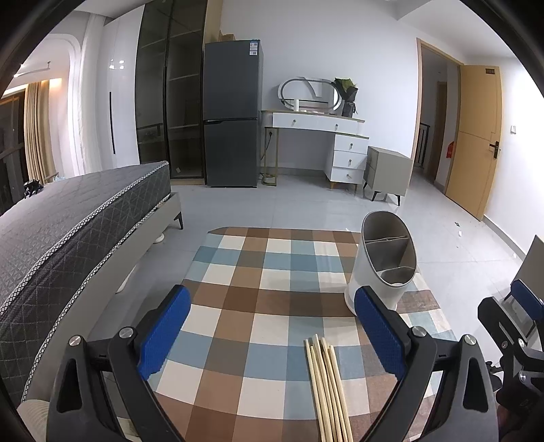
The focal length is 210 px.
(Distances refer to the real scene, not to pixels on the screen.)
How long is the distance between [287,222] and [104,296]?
112.5 cm

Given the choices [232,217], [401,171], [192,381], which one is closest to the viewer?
[192,381]

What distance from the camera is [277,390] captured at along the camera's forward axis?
235mm

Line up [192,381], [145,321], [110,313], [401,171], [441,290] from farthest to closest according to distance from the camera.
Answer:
[401,171] > [441,290] > [110,313] > [192,381] > [145,321]

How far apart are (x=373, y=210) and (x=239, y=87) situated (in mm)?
1510

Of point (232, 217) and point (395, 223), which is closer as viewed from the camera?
point (395, 223)

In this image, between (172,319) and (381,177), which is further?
(381,177)

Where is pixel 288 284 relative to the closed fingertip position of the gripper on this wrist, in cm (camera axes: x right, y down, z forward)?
(3.7, 7.3, 29.6)

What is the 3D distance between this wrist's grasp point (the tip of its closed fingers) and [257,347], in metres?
0.23

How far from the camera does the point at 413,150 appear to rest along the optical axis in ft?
6.57

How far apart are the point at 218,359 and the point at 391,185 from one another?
1.91m

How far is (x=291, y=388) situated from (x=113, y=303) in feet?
2.80

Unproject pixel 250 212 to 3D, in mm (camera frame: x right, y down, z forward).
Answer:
(-147, -141, 1494)

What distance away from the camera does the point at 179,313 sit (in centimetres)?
9.3

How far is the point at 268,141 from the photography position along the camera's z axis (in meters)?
2.03

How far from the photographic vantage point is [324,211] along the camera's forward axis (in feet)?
5.08

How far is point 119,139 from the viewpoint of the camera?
1.70m

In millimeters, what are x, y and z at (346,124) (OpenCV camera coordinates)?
(661, -947, 1595)

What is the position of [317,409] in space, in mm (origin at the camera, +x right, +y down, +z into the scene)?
(64, 242, 205)

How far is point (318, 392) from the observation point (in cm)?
22.9

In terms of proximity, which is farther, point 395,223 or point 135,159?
point 135,159

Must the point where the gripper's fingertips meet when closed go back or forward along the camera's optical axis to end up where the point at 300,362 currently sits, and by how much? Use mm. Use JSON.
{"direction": "forward", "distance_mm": 146}

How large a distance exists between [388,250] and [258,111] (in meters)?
1.63

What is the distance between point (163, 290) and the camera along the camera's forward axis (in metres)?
0.81

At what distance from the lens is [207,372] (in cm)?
25.2

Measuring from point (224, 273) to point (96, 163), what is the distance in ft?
8.25

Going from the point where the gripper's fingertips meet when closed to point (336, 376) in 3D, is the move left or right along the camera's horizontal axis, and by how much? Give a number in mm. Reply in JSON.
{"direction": "right", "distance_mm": 97}
